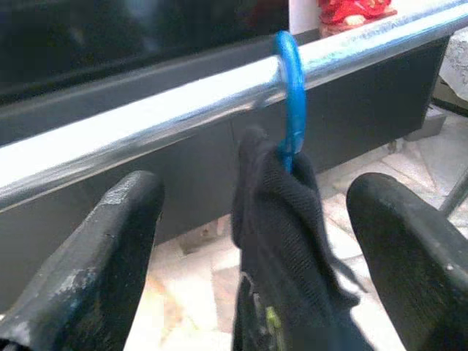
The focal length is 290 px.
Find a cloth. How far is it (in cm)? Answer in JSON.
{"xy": [293, 305], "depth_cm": 8.5}
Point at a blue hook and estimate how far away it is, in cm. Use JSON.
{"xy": [297, 91], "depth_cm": 9.6}
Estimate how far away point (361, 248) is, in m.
0.096
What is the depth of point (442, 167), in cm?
113.1
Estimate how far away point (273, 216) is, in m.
0.096
